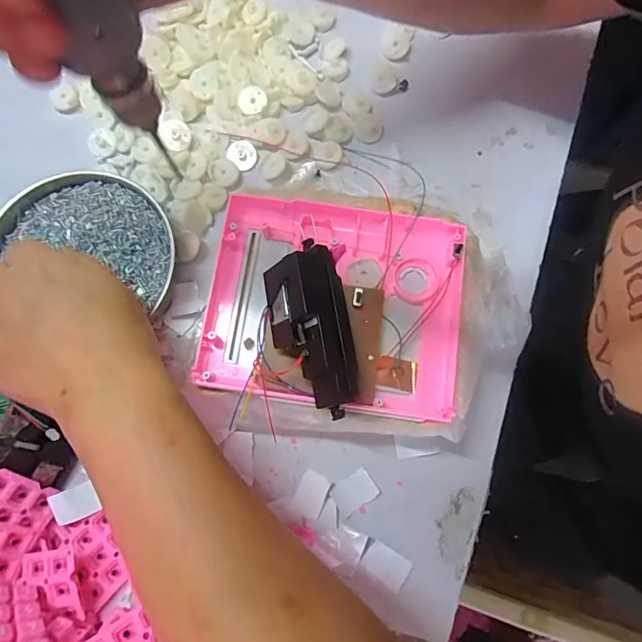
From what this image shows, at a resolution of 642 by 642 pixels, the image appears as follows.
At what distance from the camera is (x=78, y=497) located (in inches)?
10.91

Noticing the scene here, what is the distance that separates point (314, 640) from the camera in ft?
0.531

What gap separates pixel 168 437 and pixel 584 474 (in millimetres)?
294

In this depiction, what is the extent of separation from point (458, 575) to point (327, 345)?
17.8 cm

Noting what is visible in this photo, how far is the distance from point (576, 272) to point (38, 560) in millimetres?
425

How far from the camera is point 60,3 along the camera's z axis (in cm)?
14.1

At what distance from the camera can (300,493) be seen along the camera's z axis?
29.8 centimetres

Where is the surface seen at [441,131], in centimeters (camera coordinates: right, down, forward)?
(9.9, -15.5, 37.0)

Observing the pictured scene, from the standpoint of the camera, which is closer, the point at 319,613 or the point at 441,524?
the point at 319,613

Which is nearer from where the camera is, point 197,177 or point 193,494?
point 193,494

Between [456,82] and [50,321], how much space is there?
0.358m

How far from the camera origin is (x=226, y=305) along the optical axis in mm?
300

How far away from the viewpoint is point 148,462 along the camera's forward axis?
0.633 ft

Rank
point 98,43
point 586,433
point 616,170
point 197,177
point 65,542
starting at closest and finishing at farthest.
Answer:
point 98,43, point 616,170, point 65,542, point 586,433, point 197,177

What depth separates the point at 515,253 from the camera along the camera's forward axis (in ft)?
1.119

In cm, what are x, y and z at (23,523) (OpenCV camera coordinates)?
(-17.8, 12.1, 26.2)

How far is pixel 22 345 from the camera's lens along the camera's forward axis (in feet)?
0.738

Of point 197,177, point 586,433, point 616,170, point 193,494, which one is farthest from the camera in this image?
point 197,177

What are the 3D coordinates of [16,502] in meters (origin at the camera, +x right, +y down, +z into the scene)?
(-0.180, 0.108, 0.259)

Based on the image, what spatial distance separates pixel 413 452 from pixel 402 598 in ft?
0.300

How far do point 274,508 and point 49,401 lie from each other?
0.154m

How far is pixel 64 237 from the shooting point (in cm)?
32.2

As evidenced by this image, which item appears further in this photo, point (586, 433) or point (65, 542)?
point (586, 433)
